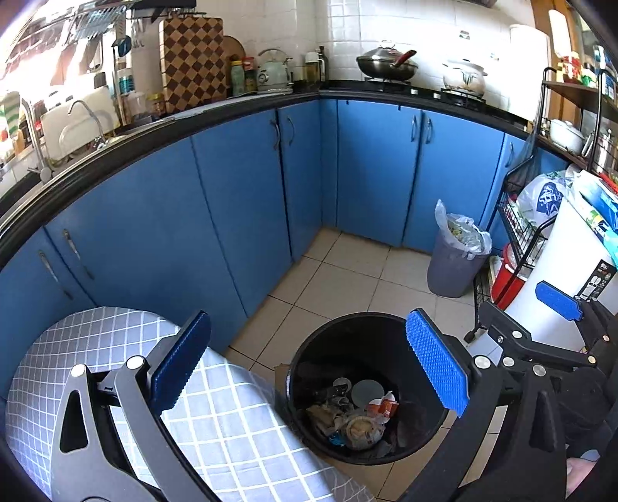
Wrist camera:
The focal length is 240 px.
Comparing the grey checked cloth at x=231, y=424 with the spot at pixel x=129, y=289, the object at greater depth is the spot at pixel x=129, y=289.
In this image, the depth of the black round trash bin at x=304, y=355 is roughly 30.0 centimeters.
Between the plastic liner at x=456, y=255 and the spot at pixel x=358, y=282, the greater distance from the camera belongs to the spot at pixel x=358, y=282.
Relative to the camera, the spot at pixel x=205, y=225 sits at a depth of 58.9 centimeters.
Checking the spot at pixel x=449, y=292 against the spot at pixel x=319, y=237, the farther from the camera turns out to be the spot at pixel x=319, y=237.
